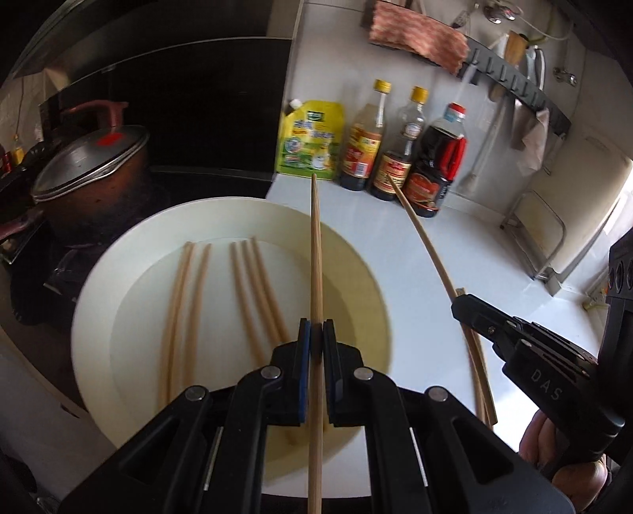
[INFO] the spot at pixel [332, 443]-the plate at pixel [118, 276] closer to camera: spot at pixel [332, 443]
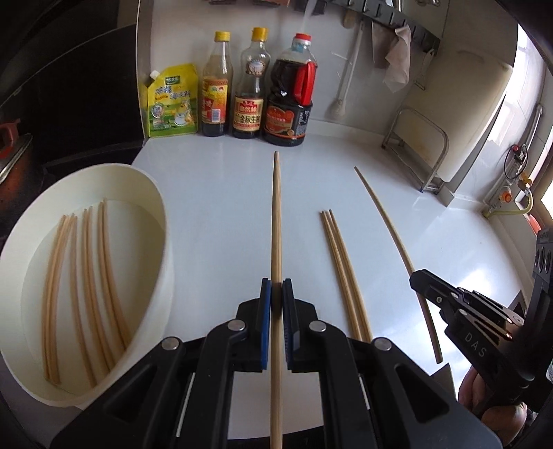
[INFO] the metal rack at pixel [418, 152]-the white counter at pixel [224, 193] closer to camera: white counter
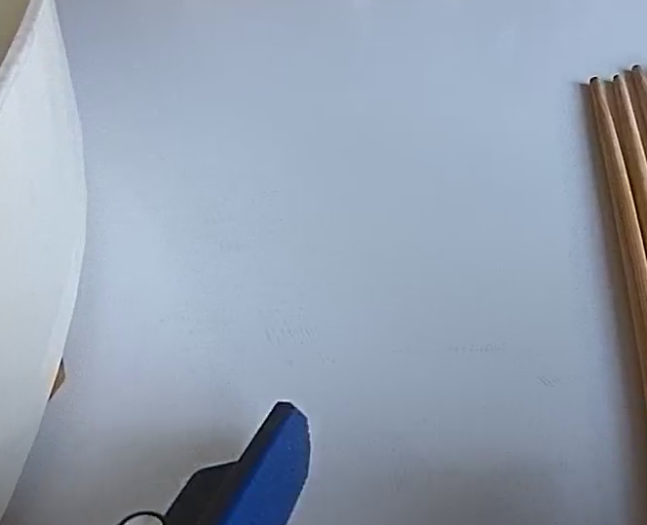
[INFO] the white oval container at pixel [44, 93]-the spot at pixel [601, 74] closer to camera: white oval container at pixel [44, 93]
